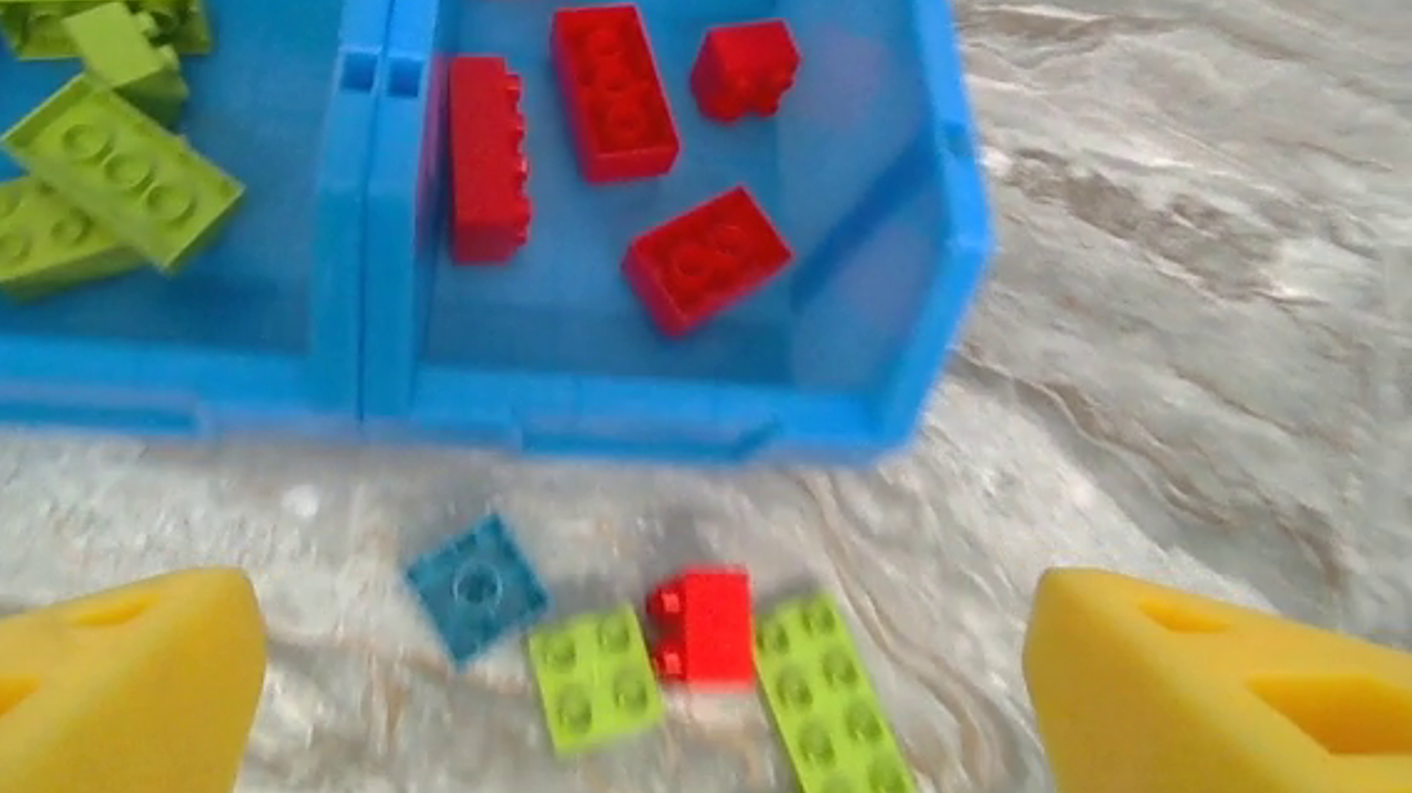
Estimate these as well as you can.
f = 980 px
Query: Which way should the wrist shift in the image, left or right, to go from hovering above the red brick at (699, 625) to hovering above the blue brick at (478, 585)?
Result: left
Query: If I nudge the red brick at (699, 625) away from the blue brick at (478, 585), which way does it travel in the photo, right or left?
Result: right
